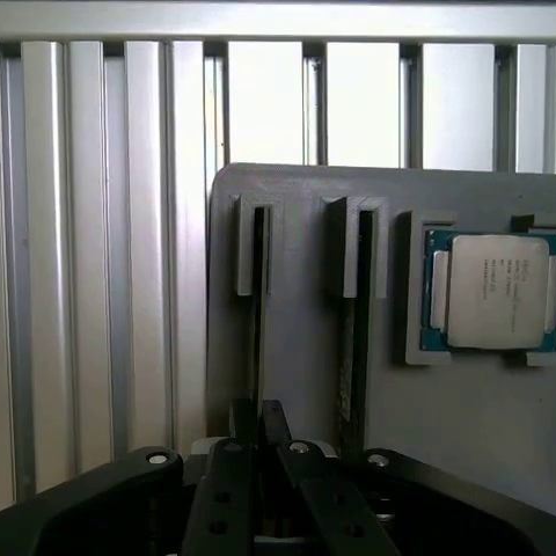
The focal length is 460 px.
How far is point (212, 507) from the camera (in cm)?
8.2
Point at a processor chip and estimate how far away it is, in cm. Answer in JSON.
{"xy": [490, 283], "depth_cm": 16.4}
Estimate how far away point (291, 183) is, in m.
0.175
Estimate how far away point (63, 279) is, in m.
0.184
